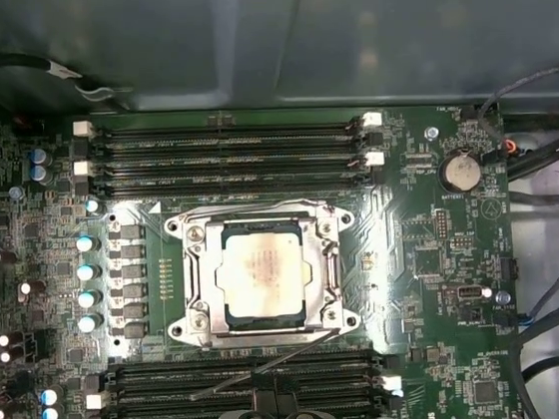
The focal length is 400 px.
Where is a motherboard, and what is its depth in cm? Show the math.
Location: (167, 250)
Edges: (0, 295), (513, 284)
Span in pixels = sqrt((513 - 0)^2 + (295 - 284)^2) = 513 px
Physical span ≈ 28.5 cm
Distance from the camera = focal length * physical span / span in pixels = 400 * 28.5 / 513 = 22.2 cm
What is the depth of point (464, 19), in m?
0.146
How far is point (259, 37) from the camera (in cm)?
15.3
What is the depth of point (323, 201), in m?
0.217
